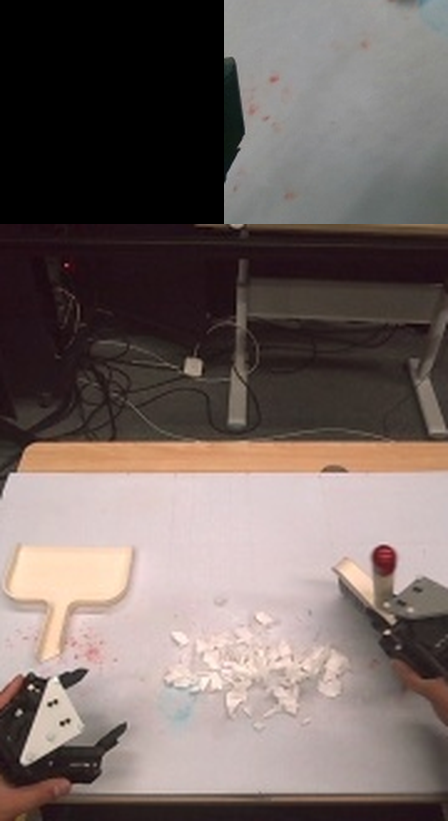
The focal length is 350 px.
| depth to the spot at (417, 35) (centimeters) | 16 |
| measured depth of the spot at (280, 158) (centimeters) | 15 |
| the spot at (375, 195) observed depth (centimeters) | 13 |
